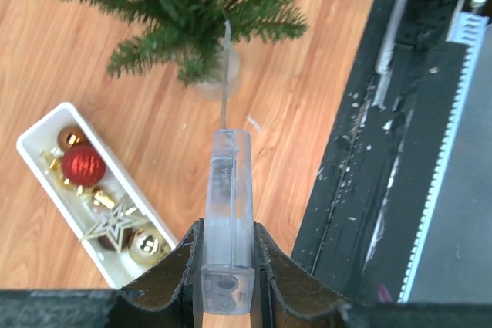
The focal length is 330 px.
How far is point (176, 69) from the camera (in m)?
0.524
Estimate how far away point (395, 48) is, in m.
0.498
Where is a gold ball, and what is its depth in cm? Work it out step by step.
Location: (72, 136)
Opposite edges: (57, 142), (83, 132)
Span in pixels = √((83 - 57)² + (142 - 132)²) = 28 px
Real span ≈ 3.9 cm
Depth = focal length · real span / span in pixels = 330 · 3.9 / 28 = 46.0 cm
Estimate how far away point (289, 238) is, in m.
0.476
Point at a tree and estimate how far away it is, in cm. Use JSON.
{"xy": [181, 36], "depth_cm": 27.4}
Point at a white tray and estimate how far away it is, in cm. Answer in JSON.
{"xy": [118, 266], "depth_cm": 45.3}
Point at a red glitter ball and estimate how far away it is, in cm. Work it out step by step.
Location: (82, 162)
Opposite edges: (67, 150), (98, 181)
Span in pixels = √((98 - 67)² + (181 - 150)²) = 44 px
Real span ≈ 5.6 cm
Depth = focal length · real span / span in pixels = 330 · 5.6 / 44 = 42.0 cm
